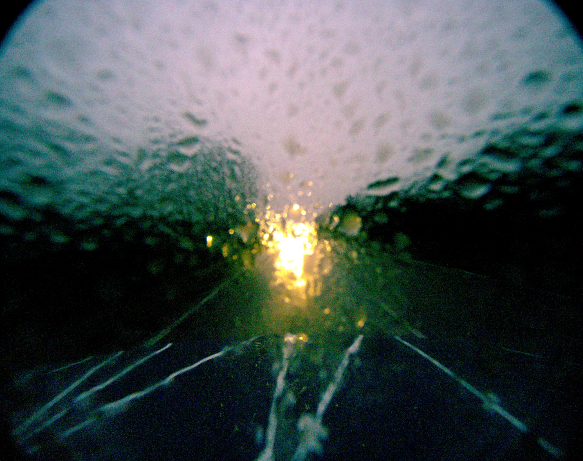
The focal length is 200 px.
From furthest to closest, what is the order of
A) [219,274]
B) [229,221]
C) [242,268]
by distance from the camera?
[229,221]
[242,268]
[219,274]

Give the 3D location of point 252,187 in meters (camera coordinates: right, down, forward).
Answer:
(-6.86, -7.69, 34.98)

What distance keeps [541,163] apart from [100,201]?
116 feet

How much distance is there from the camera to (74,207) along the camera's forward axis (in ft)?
60.5

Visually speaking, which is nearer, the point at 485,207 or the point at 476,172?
the point at 485,207

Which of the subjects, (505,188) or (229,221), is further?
(229,221)

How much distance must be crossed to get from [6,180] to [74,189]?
5.10 metres

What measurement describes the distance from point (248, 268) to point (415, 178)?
1718 cm

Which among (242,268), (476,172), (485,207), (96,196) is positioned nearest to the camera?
(242,268)

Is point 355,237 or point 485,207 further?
point 355,237

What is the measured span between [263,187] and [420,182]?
89.2ft

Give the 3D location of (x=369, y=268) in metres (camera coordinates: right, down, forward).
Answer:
(3.28, 1.51, 8.73)

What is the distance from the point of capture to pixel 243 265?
10415 mm

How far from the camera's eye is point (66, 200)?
19218mm

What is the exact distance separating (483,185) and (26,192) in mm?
34921

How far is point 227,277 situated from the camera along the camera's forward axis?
745 centimetres

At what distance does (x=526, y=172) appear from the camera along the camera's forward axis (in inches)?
380

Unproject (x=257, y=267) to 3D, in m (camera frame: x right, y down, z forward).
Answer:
(-1.61, 1.62, 9.45)

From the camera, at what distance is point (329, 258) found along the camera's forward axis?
476 inches

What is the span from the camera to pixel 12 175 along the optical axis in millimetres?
16345

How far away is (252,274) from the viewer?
8.09 meters

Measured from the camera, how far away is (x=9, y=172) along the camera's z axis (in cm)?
1831

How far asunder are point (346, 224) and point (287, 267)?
33.4 m
